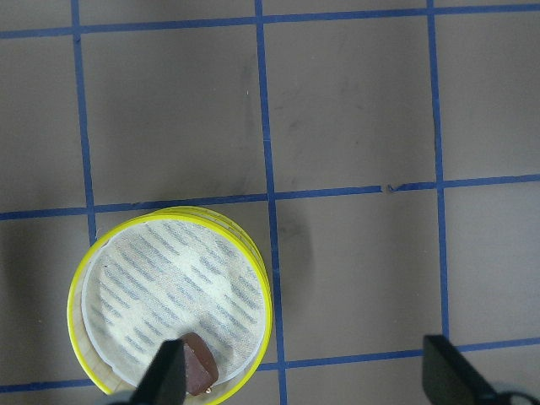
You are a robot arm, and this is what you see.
**Question:** Estimate how far from the lens the spot at (480, 58) is. Measure in inches. Leave out the unit.
**Answer:** 21.3

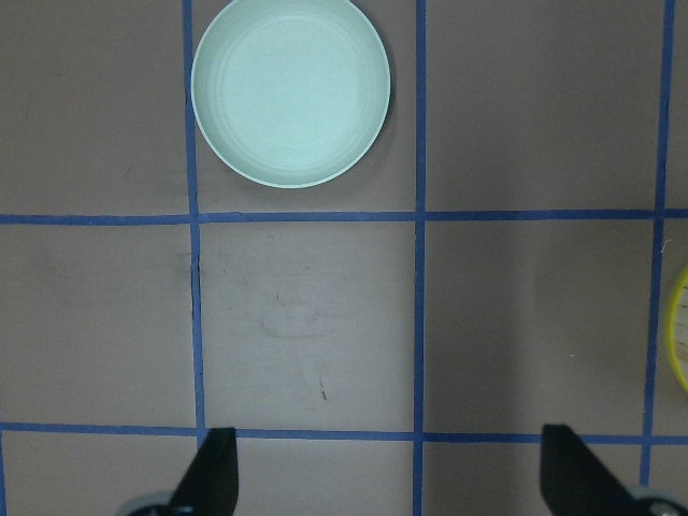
**Question:** Estimate how far from the lens the spot at (332, 99) is. Measure in inches. Leave out the unit.
**Answer:** 20.1

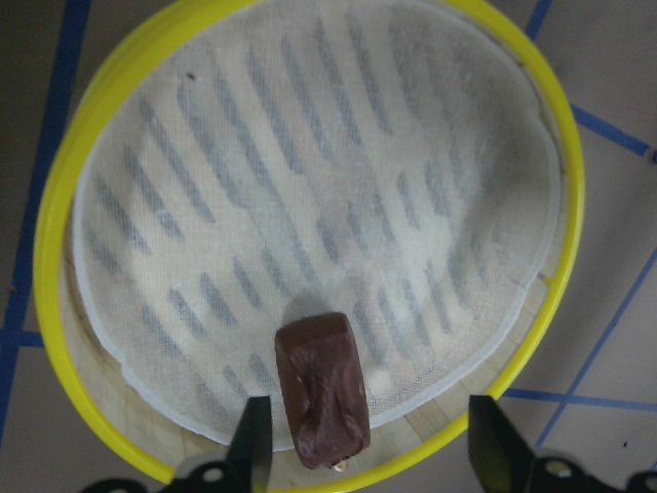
**Question:** Estimate how far from the lens the spot at (515, 331) is. Measure in inches. Leave out the unit.
**Answer:** 9.5

